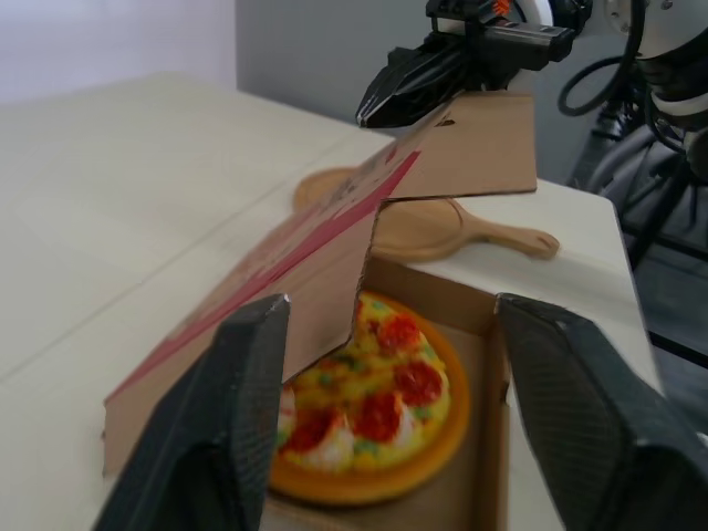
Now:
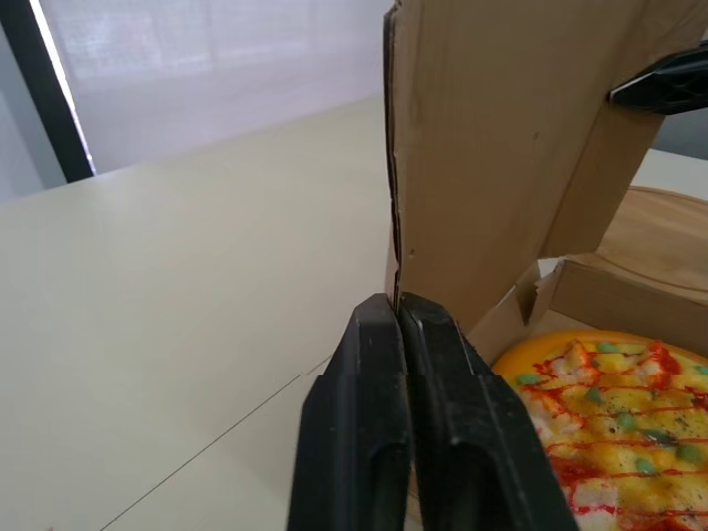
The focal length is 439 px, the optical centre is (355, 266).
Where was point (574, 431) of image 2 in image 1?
hidden
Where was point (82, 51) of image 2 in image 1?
out of view
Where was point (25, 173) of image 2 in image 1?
out of view
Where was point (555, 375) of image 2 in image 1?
hidden
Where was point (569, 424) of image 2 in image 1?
hidden
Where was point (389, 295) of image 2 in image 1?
on the gripper
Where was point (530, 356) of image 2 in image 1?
hidden
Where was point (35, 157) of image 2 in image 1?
out of view
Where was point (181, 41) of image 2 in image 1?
out of view
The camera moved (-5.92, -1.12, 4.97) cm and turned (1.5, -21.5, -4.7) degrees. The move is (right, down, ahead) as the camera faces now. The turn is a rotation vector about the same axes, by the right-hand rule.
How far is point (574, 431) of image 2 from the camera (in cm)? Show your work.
In image 1: hidden, so can't triangulate
Depth ≈ 21.1 cm
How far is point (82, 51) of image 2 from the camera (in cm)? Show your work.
In image 1: out of view, so can't triangulate
Depth ≈ 63.2 cm
